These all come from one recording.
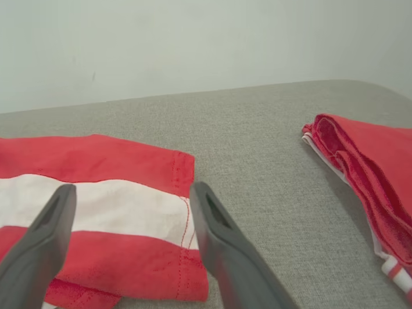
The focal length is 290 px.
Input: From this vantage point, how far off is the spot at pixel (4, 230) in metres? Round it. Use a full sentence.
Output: The camera is separated from the spot at pixel (4, 230) by 0.16m.
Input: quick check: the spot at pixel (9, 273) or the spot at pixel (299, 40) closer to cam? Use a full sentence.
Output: For the spot at pixel (9, 273) versus the spot at pixel (299, 40), closer to the camera is the spot at pixel (9, 273).
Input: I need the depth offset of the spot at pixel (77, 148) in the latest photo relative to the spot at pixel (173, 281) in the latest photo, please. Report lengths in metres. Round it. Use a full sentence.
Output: The depth gap between the spot at pixel (173, 281) in the latest photo and the farther spot at pixel (77, 148) in the latest photo is 0.05m.
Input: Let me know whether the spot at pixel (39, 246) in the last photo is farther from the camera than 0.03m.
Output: yes
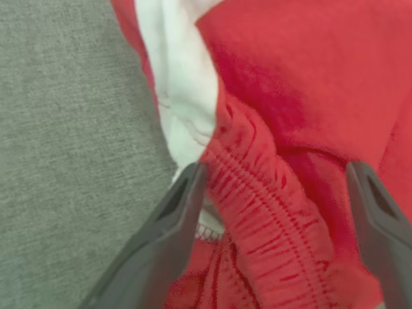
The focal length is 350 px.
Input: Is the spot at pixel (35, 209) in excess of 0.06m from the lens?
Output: yes
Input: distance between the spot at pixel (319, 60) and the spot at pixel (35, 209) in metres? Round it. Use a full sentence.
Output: The spot at pixel (319, 60) and the spot at pixel (35, 209) are 0.11m apart.
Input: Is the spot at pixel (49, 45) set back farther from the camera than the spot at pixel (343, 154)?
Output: yes
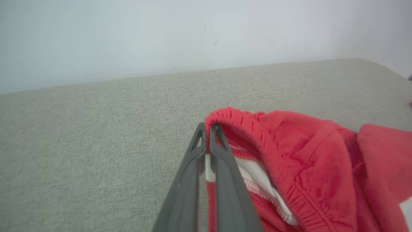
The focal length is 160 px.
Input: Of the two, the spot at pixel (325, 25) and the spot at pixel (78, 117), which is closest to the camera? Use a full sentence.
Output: Between the spot at pixel (325, 25) and the spot at pixel (78, 117), the one more in the foreground is the spot at pixel (78, 117).
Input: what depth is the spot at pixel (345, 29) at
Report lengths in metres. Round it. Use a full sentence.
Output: The distance from the camera to the spot at pixel (345, 29) is 0.47m.
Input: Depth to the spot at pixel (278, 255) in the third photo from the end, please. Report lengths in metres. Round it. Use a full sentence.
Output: The scene depth at the spot at pixel (278, 255) in the third photo from the end is 0.20m.
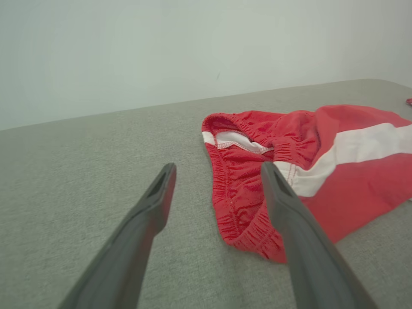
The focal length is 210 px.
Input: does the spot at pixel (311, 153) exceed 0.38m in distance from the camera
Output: no
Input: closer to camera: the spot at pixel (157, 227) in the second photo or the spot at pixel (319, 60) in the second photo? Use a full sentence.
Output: Of the spot at pixel (157, 227) in the second photo and the spot at pixel (319, 60) in the second photo, nearest the camera position is the spot at pixel (157, 227) in the second photo.
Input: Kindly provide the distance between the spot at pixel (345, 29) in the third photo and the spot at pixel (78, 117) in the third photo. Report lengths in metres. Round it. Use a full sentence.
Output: In the real scene, the spot at pixel (345, 29) in the third photo and the spot at pixel (78, 117) in the third photo are separated by 0.73m, point to point.
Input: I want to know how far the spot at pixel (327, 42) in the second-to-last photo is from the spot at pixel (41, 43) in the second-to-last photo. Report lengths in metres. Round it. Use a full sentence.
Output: The spot at pixel (41, 43) in the second-to-last photo lies at a distance from the spot at pixel (327, 42) in the second-to-last photo of about 0.78m.
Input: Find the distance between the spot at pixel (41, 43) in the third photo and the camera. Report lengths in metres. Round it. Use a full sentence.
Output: The camera's distance to the spot at pixel (41, 43) in the third photo comes out to 0.32m.
